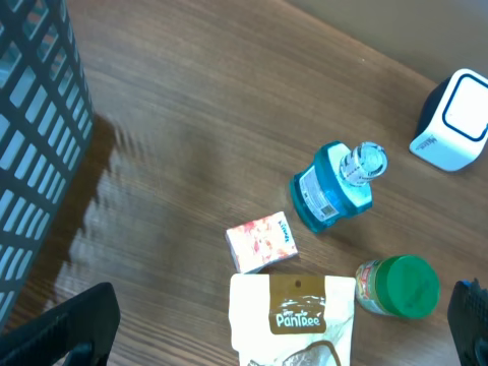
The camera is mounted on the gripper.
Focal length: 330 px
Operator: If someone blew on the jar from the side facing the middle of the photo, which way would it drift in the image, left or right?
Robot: right
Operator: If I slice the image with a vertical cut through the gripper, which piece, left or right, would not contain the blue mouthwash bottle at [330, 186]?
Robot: left
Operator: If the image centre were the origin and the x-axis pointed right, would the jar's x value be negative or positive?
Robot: positive
